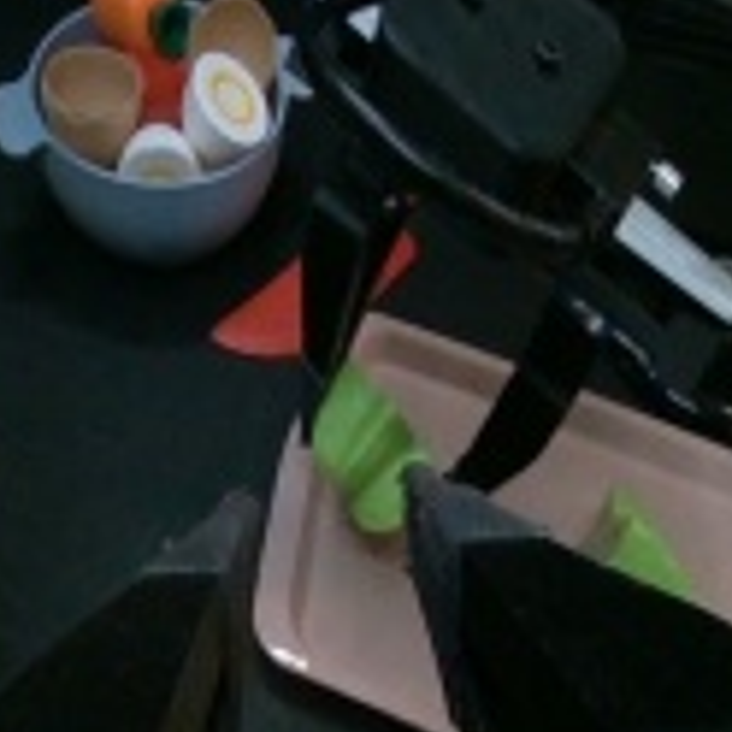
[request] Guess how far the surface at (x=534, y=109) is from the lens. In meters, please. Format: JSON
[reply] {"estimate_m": 0.22}
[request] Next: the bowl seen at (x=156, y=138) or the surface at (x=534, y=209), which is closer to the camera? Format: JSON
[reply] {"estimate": "surface at (x=534, y=209)"}
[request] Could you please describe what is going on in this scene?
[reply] A robot's dark gripper fingers are close to a green, ridged item at the edge of a pink tray, with another green piece further along it. To the upper left, a blue-grey container holds what look like toy egg halves, brown shell-like pieces and an orange-red item. A flat red piece and some black mechanical parts are also visible on the dark surface.
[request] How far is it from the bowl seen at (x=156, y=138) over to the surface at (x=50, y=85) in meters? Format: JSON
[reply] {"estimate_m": 0.06}
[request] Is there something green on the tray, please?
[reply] Yes, there is.
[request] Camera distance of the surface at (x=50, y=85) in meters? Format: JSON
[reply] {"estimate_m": 0.43}
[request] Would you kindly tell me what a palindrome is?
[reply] A palindrome is a word or phrase that reads the same forwards and backwards, such as "level".
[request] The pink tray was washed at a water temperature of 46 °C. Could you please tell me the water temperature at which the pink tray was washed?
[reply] 46 °C
